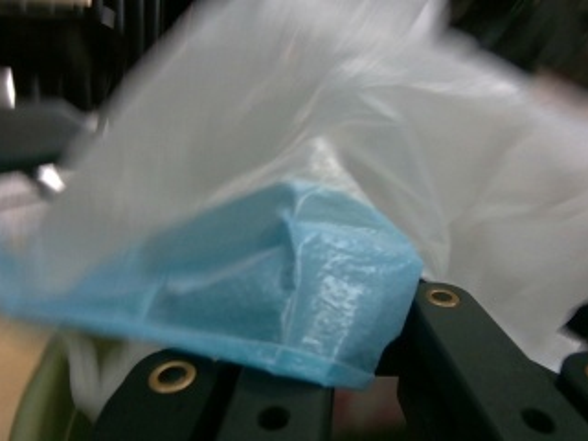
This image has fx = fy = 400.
Of the spot at (462,72) and the spot at (59,151), which is a longer way from the camera?
1) the spot at (462,72) 2) the spot at (59,151)
-> 2)
Tell me which of the spot at (85,17) and the spot at (56,107) sits nearer to the lens.
1) the spot at (85,17) 2) the spot at (56,107)
-> 1)
Is the spot at (56,136) nearer the camera than the spot at (19,70), or is it the reverse?
1) the spot at (56,136) 2) the spot at (19,70)
-> 2)
1700mm — is the spot at (48,116) closer than that to the camera?
1) Yes 2) No
-> 1)
